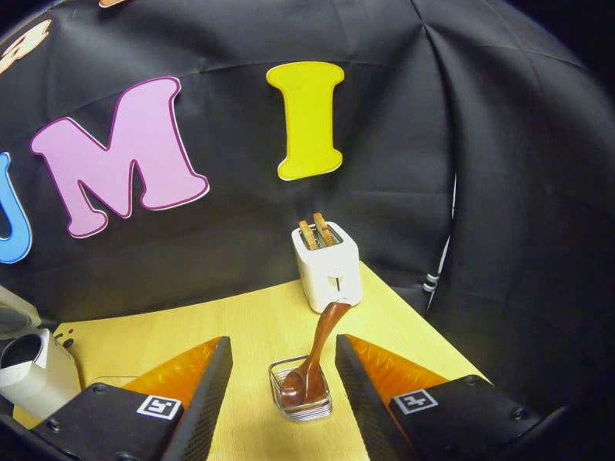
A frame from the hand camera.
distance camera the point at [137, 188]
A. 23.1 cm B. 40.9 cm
B
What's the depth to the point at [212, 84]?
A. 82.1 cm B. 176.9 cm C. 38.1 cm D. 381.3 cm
C
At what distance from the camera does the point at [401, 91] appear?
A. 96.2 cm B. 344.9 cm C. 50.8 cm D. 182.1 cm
C
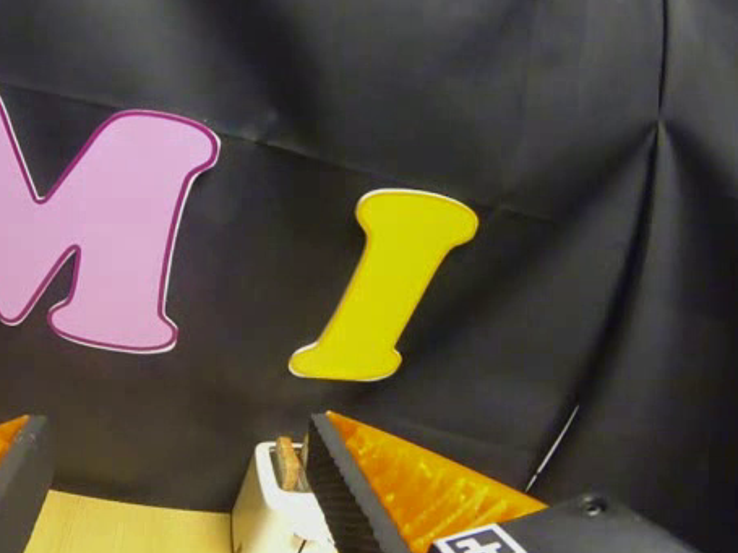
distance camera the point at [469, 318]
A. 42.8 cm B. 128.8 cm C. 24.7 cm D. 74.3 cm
D
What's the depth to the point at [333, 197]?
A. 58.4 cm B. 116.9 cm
A
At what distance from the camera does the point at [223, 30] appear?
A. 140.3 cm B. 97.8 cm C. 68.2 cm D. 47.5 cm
D
